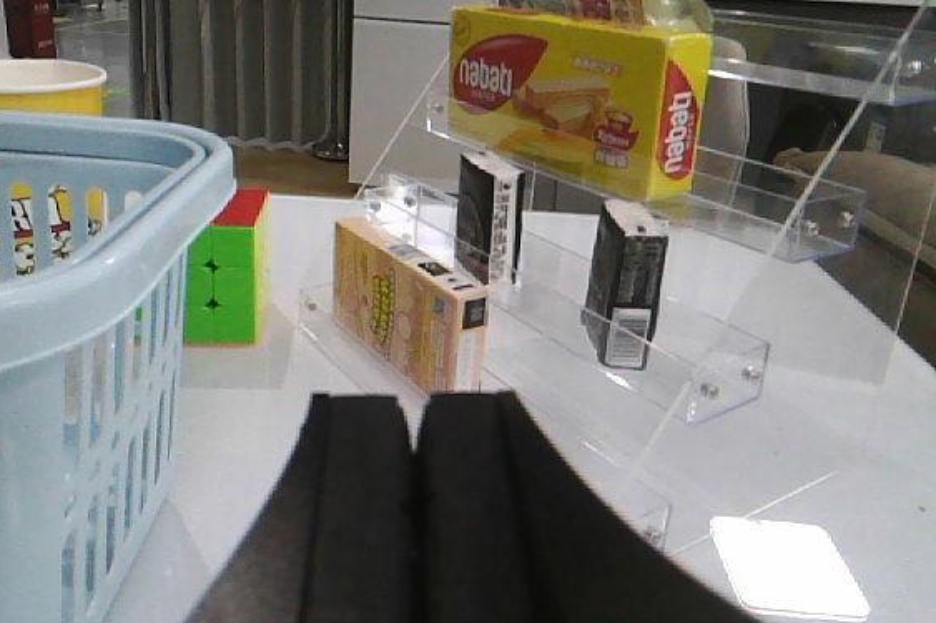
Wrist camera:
the yellow wafer box located at <594, 102> distance from viewpoint - 48.0 centimeters
the yellow wafer box located at <594, 102> est. width - 9.3 centimeters
